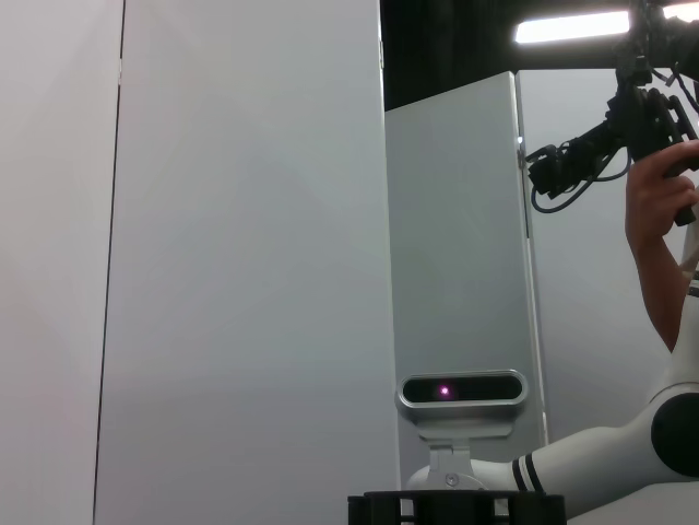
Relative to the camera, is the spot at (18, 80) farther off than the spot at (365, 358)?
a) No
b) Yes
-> a) No
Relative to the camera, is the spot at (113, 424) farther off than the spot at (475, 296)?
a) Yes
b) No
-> b) No
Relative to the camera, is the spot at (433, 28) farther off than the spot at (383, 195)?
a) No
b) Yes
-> b) Yes
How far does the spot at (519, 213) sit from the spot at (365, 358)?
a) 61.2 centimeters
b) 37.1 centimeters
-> a) 61.2 centimeters
